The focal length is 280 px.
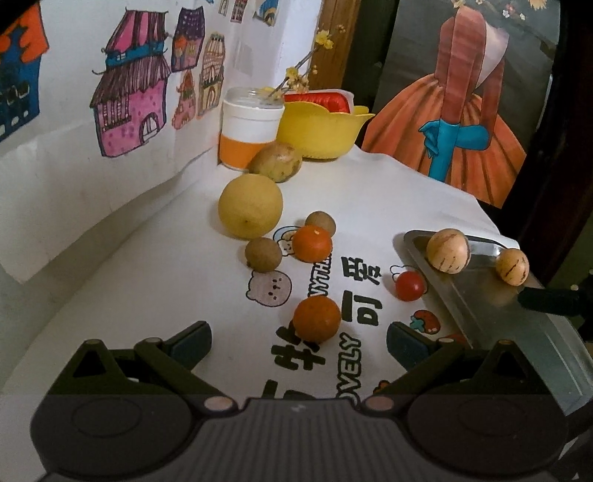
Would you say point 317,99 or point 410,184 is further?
point 410,184

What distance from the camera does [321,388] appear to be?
144 millimetres

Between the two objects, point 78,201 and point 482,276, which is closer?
point 78,201

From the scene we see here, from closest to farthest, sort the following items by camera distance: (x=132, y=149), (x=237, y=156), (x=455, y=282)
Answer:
(x=132, y=149)
(x=455, y=282)
(x=237, y=156)

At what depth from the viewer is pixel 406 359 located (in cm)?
11.1

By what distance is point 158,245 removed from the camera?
0.208 m

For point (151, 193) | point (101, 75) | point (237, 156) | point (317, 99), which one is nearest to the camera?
point (101, 75)

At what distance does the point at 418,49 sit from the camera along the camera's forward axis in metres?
0.563

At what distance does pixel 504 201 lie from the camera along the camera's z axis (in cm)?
80.0

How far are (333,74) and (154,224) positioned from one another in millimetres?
492

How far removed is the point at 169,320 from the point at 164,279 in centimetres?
3.7

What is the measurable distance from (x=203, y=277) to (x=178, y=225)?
73mm

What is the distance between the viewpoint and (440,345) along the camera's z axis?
92mm

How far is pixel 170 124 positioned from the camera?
0.203 m

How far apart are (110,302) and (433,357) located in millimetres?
186

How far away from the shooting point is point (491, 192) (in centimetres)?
79.4

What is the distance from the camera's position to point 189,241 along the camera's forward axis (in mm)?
221

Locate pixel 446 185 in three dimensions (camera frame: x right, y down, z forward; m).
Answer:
(0.323, -0.159, 0.528)

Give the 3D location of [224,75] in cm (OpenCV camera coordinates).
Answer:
(-9.6, -23.4, 28.7)

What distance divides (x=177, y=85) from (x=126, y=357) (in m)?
0.218

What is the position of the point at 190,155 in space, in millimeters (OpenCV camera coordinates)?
(-119, -113, 271)

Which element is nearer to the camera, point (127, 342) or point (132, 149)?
point (127, 342)

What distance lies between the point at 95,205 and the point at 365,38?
792 millimetres
